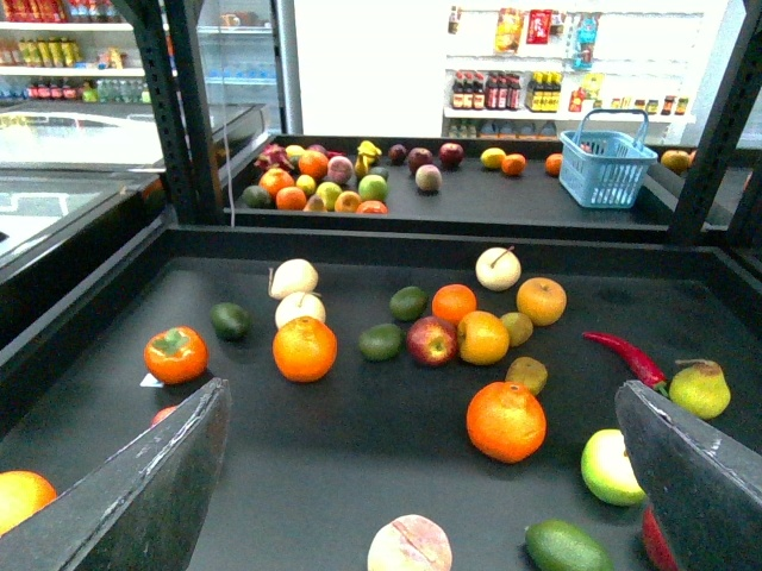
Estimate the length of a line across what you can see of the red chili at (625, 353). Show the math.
Actual span ≈ 14.1 cm
Opposite edges: (598, 332), (666, 384)
Apparent span = √((666 − 598)² + (384 − 332)²) = 86 px
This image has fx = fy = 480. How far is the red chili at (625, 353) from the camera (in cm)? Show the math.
Depth = focal length × actual span / apparent span = 480 × 14.1 / 86 = 78.7 cm
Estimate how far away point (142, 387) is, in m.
0.733
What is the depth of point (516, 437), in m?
0.586
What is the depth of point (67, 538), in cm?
5.9
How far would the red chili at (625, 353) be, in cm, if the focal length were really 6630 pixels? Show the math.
Depth = focal length × actual span / apparent span = 6630 × 14.1 / 86 = 1087.0 cm
